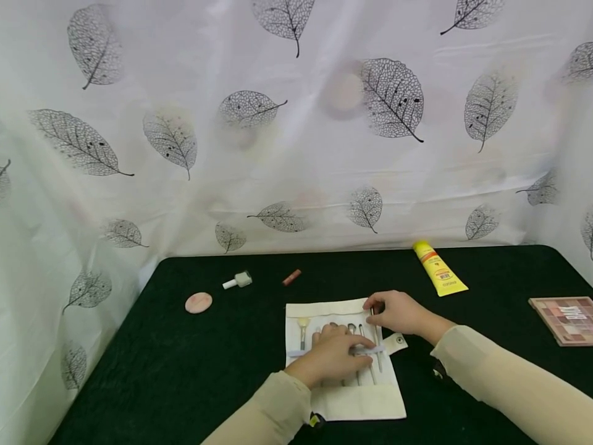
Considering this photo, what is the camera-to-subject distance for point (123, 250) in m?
0.716

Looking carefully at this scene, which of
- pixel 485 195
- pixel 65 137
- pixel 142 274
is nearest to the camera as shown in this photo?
pixel 65 137

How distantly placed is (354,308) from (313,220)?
0.228 meters

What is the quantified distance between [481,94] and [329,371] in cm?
55.1

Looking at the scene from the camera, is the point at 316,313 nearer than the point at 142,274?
Yes

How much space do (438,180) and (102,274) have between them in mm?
719

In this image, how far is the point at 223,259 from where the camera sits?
77.7 centimetres

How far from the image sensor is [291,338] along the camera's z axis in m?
0.573

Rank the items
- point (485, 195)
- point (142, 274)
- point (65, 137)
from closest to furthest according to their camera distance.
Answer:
point (65, 137), point (485, 195), point (142, 274)

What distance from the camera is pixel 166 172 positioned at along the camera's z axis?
2.031 feet

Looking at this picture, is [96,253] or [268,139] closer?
[268,139]

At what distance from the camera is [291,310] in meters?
0.623

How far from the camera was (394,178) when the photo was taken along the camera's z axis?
1.928 feet

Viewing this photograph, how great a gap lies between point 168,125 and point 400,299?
547 mm

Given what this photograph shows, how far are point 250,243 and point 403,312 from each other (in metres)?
0.396

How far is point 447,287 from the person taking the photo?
2.002 ft

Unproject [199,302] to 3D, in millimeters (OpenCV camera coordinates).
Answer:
(-220, 202, 660)

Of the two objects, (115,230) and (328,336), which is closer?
(328,336)

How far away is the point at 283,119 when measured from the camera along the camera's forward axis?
52.1 centimetres

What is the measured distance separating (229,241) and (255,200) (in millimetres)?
160

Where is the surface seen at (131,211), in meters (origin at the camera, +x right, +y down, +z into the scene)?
(-0.369, -0.028, 0.651)

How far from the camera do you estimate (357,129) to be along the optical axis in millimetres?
527

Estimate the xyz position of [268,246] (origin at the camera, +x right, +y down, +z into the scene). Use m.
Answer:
(-0.071, 0.068, 0.734)
